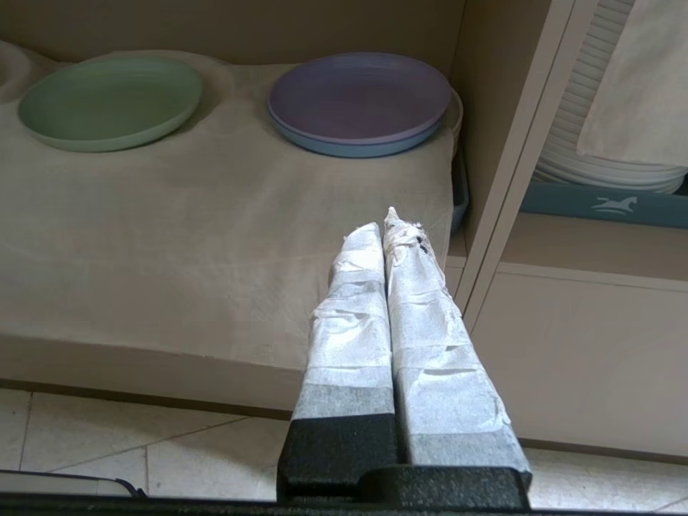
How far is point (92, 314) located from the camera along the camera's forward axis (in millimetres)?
559

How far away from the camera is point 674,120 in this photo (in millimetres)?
436

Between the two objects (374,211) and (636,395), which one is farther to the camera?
(636,395)

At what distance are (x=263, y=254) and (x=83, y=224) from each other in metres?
0.187

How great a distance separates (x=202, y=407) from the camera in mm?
767

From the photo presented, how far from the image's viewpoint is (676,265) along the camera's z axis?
481mm

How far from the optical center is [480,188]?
0.433 metres

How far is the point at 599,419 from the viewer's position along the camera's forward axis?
66.3 cm

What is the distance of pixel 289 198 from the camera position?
0.460 m

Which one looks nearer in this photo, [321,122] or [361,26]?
[321,122]

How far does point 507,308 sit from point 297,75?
358 mm

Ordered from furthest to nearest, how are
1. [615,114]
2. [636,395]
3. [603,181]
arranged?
1. [636,395]
2. [603,181]
3. [615,114]

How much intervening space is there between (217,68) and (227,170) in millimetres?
186

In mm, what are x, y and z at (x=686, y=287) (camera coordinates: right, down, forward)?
(349, 29, 468)

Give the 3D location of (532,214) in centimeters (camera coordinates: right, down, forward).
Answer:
(21.3, -4.9, 52.4)

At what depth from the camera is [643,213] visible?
1.697 ft

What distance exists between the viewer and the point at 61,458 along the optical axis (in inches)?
28.01

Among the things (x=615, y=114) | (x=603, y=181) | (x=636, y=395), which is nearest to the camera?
(x=615, y=114)

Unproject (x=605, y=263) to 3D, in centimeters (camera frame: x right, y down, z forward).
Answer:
(26.7, 0.5, 47.2)

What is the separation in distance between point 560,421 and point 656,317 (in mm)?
247

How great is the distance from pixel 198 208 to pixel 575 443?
0.668 meters

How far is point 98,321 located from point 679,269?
0.654 meters

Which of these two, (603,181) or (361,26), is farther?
(361,26)
